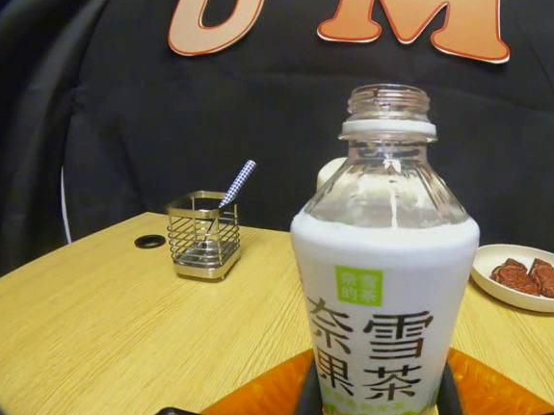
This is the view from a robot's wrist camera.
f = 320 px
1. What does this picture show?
It shows an open bottle with a white label held close to the camera above a wooden table, with a wire holder and a plate behind it.
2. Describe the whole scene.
A clear bottle without a cap, wrapped in a white label with Chinese characters, stands in front of the camera with orange gripper parts around its base. Behind it is a light wood-coloured table with a wire holder containing a utensil with a checked handle on the left and a pale plate of brown items on the right. A black cloth with large orange letters hangs in the background.
3. How far back from the lens is the point at (191, 159)? (in centimetres) Use a full sentence.
The z-distance from the camera to the point at (191, 159) is 64.0 cm.
4. Guess how far the point at (427, 373) is from the lens. (in centimetres) Tell me briefly.
The depth at the point at (427, 373) is 8.0 cm.
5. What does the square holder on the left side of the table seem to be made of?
It seems to be made of shiny metal wire.
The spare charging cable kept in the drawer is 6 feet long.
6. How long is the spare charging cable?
6 feet
7. What's the camera's distance to the capless bottle located at (382, 297)? (in centimetres) Use a full sentence.
In camera coordinates, the capless bottle located at (382, 297) has a depth of 7.2 cm.
8. Looking from the camera, how much further away is the point at (399, 59) than the point at (382, 194)? (in centimetres) Use a full sentence.
The depth offset of the point at (399, 59) relative to the point at (382, 194) is 36.6 cm.
